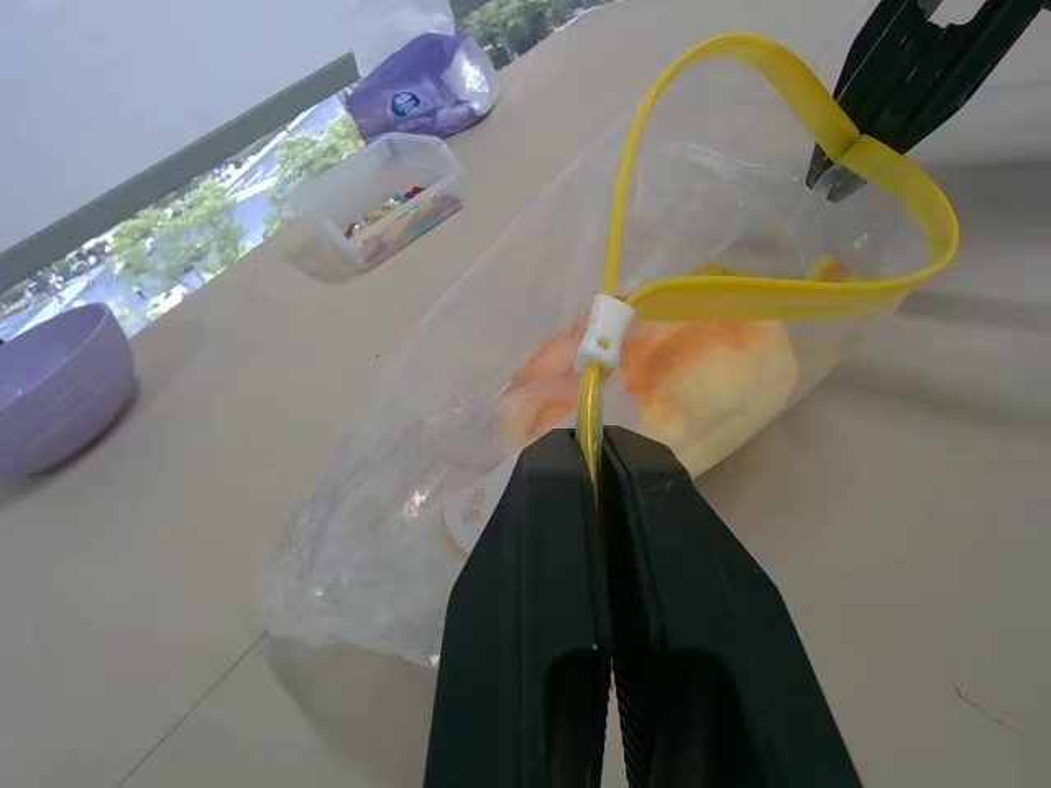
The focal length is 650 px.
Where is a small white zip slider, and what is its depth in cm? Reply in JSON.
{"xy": [611, 316], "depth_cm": 10.0}
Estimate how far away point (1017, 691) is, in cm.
13.4
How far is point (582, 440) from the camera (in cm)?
9.2
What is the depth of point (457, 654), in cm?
6.1
